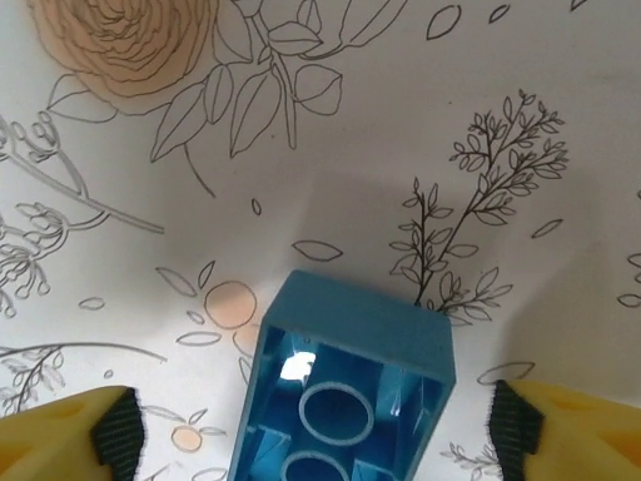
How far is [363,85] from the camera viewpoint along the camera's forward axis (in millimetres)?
85

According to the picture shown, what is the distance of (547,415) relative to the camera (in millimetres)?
76

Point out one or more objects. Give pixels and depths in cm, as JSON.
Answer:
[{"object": "upturned blue brick", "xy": [344, 407], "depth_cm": 9.3}]

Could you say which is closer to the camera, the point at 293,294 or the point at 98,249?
the point at 293,294

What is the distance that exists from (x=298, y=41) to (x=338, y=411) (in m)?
0.068

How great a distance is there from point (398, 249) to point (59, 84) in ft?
0.250

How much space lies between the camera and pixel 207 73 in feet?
0.294

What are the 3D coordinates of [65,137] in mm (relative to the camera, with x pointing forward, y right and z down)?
(101, -54, -22)

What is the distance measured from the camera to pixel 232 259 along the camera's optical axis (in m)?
0.103

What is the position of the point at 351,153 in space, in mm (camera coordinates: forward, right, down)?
(90, 6, -16)

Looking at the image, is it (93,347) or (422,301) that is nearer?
(422,301)

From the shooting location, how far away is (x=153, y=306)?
0.366 feet

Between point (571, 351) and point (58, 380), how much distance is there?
122 millimetres

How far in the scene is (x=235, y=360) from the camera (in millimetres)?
112

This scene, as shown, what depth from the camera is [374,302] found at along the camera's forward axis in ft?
0.311

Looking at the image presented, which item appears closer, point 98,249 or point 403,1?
point 403,1

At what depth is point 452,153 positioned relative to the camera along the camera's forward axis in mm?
86

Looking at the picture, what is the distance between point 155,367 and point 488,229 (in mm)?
83
